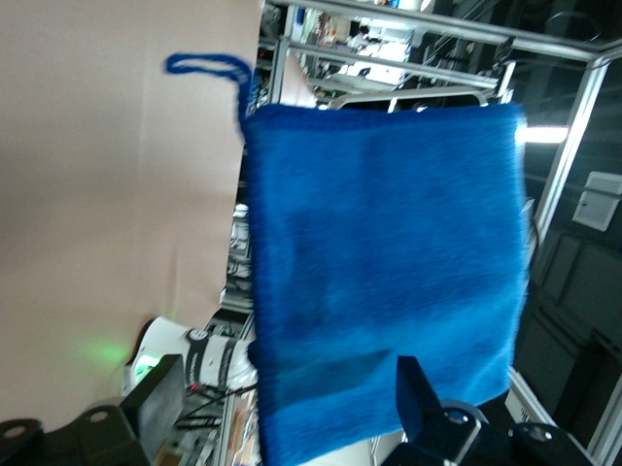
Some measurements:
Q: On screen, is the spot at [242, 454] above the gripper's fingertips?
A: no
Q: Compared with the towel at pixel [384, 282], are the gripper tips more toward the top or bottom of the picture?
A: bottom
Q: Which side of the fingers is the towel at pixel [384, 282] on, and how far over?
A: 3.8 cm to the right
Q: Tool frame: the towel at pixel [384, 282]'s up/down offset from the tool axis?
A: 4.6 cm up
